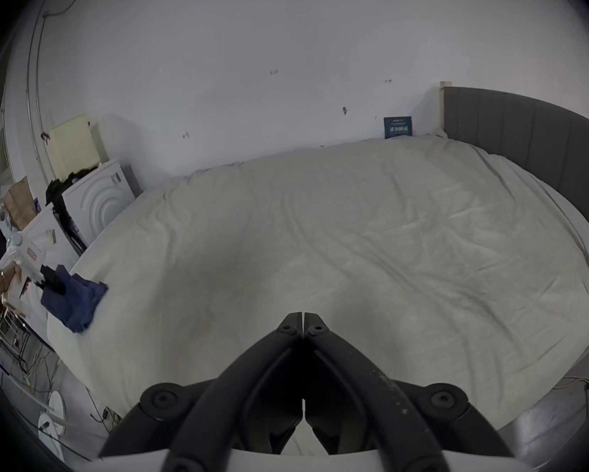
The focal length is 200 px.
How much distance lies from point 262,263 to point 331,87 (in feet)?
3.291

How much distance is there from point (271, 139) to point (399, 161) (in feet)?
2.427

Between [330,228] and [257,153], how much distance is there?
0.911 m

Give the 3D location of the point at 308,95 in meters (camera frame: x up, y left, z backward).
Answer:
(0.750, -0.062, -0.907)

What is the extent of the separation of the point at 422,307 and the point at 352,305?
4.01 inches

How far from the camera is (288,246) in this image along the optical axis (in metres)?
0.399

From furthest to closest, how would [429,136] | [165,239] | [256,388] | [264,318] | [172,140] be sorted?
[172,140], [429,136], [165,239], [264,318], [256,388]

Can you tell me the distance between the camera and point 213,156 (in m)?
1.152

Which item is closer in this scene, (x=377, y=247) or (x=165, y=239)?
(x=377, y=247)

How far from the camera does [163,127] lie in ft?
3.400

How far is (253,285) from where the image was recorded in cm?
33.6

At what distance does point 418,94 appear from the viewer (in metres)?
0.808

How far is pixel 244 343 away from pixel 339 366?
237 millimetres

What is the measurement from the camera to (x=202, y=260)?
0.415 m

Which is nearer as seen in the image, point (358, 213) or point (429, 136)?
point (358, 213)

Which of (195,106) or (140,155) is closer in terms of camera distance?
(195,106)

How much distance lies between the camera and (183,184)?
0.965 m

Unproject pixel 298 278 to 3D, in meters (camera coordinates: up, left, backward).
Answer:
(-0.070, -0.005, -0.330)

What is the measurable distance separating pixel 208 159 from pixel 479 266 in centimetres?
137.6

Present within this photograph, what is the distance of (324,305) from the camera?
11.06 inches

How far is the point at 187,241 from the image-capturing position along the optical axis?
487 mm

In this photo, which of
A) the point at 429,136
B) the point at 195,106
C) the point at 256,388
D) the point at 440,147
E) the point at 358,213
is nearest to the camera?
the point at 256,388

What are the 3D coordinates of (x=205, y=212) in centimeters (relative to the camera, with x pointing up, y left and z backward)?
(7.2, 28.3, -60.2)
